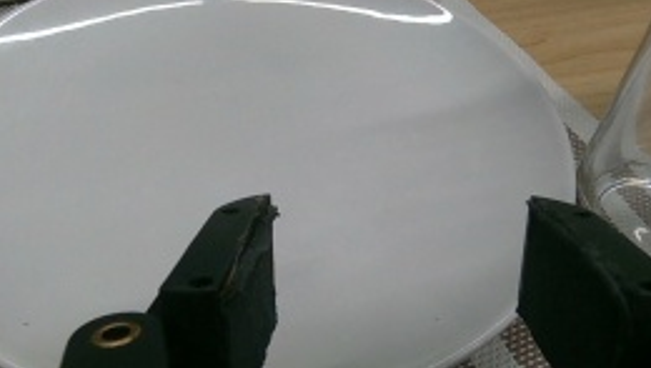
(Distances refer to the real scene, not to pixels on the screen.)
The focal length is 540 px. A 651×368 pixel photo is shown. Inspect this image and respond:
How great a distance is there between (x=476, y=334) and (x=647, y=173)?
0.065 metres

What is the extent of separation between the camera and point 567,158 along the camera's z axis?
0.167 metres

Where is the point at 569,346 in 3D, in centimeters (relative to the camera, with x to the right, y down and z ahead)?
(3.6, 2.4, 7.8)

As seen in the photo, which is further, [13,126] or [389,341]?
[13,126]

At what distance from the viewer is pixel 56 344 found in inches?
4.71

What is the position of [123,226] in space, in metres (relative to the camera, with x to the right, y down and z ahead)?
(-0.056, 0.012, 0.153)

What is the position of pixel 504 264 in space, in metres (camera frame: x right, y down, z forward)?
(0.048, 0.022, 0.144)

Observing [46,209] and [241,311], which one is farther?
[46,209]

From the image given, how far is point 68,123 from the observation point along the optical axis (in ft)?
0.591

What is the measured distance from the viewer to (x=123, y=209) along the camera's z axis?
15.8cm

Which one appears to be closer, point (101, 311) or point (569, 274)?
point (569, 274)

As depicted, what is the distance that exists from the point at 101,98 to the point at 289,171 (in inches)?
2.84

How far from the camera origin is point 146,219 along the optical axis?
156 mm

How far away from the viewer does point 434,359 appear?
11.8 cm

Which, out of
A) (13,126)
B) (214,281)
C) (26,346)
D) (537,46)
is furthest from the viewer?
(537,46)

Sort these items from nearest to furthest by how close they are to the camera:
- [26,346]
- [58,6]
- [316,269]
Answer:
[26,346], [316,269], [58,6]

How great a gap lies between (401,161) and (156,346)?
0.422ft

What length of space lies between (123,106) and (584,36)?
211 mm

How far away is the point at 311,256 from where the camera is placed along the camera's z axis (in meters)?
0.151

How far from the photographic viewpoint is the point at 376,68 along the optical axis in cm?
21.5

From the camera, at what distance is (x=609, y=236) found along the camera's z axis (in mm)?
80

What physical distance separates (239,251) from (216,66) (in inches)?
5.65

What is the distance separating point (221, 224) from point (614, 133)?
117mm
